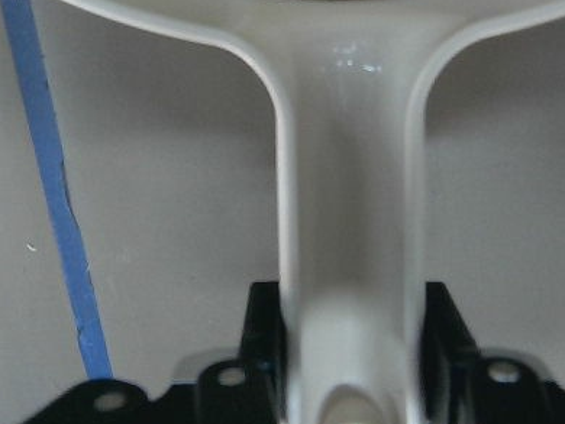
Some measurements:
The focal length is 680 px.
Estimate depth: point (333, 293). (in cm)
15.2 centimeters
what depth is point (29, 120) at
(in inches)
9.0 inches
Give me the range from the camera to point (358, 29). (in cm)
14.6 centimeters
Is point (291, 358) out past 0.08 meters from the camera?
Yes
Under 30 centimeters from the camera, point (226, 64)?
Yes
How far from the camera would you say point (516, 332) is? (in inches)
9.6 inches
